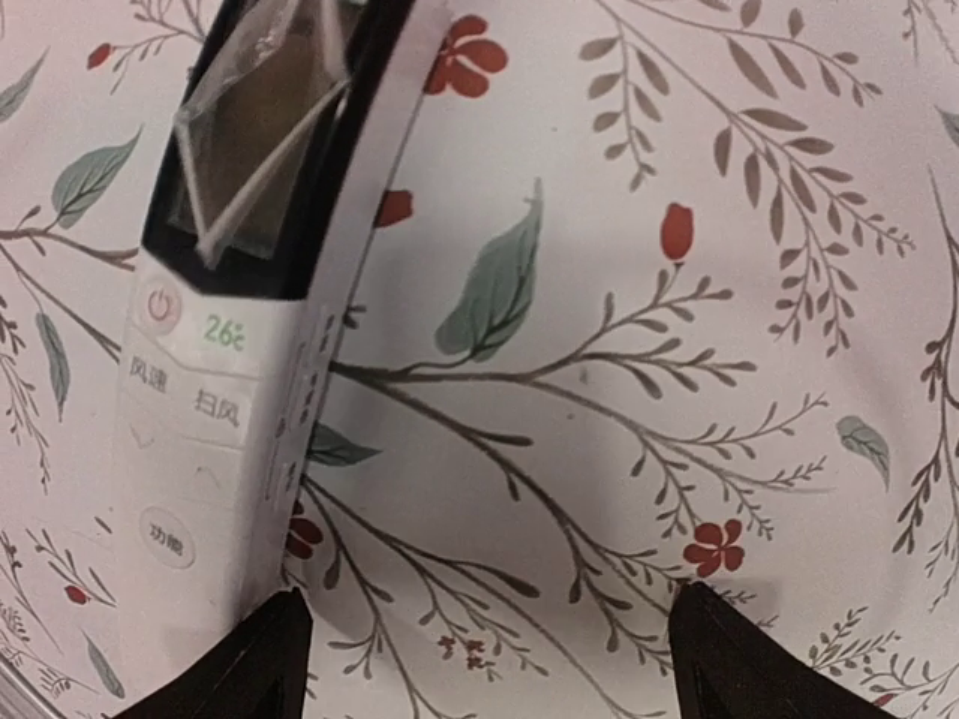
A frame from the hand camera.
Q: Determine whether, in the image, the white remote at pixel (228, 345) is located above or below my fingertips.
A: above
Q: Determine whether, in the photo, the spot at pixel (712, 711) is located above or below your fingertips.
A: below
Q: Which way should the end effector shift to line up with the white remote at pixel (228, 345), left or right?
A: left
